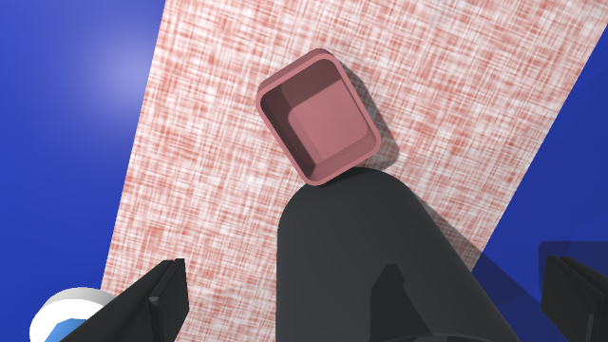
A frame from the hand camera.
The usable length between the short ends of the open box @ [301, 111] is 7.9 centimeters.
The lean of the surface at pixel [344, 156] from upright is 0°.
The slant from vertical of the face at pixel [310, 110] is 90°.
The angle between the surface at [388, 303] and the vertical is 0°.
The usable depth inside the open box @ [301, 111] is 3.6 centimeters.
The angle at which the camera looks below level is 69°.
